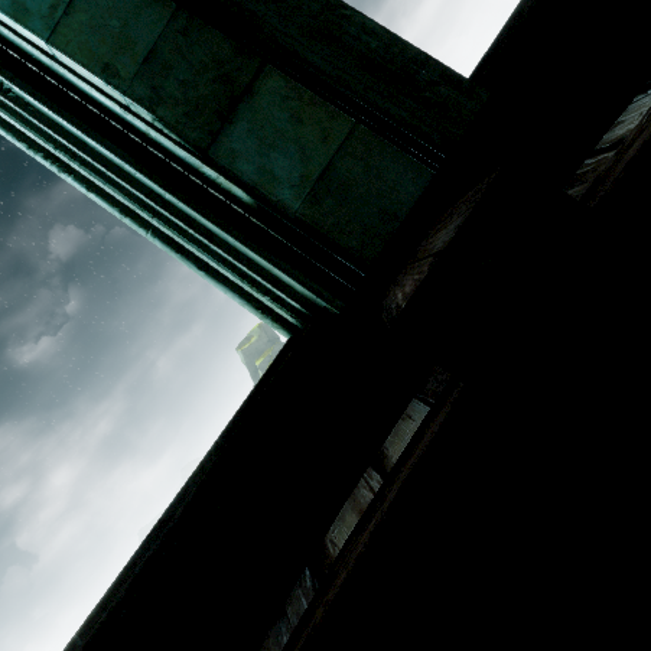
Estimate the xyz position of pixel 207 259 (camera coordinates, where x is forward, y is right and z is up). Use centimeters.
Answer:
(212, -56, 32)

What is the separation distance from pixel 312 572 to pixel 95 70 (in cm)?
209

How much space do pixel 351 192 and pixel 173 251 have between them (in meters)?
0.98

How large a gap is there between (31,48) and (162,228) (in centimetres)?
90

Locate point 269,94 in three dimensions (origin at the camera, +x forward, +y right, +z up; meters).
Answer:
(1.61, -0.21, 0.85)

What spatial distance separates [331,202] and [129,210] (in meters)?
1.10

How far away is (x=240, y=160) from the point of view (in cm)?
164

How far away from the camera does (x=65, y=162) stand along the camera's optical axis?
2.15 m

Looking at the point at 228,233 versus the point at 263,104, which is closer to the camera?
the point at 263,104

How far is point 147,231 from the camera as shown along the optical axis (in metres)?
2.15

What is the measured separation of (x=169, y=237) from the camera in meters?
2.14

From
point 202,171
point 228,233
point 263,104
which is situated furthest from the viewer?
point 228,233

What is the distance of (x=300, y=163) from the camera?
1.63 meters

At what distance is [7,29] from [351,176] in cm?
154

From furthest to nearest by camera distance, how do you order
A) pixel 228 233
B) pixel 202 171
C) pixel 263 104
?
pixel 228 233
pixel 202 171
pixel 263 104

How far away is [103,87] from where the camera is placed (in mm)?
1705

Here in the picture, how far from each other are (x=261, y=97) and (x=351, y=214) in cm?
54

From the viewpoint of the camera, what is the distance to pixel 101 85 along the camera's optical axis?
1701 millimetres

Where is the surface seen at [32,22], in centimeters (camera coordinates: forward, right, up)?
(165, -114, 118)

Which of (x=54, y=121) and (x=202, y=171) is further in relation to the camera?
(x=54, y=121)

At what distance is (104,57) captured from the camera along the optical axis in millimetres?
1644

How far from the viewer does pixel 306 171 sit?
1.63 m
